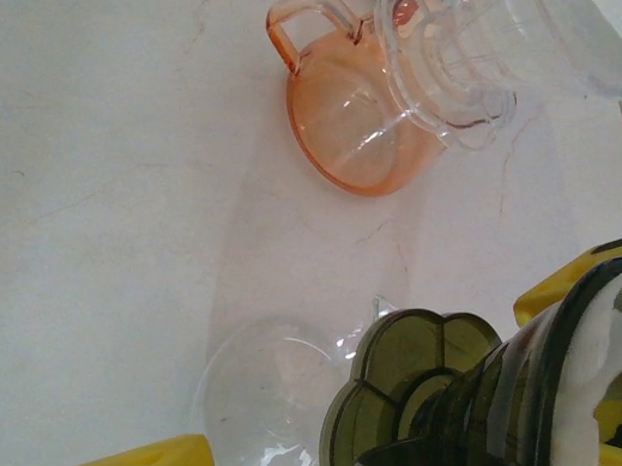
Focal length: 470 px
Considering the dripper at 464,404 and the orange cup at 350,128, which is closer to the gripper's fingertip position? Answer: The dripper
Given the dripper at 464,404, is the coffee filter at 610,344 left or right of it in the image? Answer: Right
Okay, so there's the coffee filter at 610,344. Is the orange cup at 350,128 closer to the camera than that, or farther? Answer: Farther
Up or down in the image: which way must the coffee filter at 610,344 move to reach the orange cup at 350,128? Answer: Up
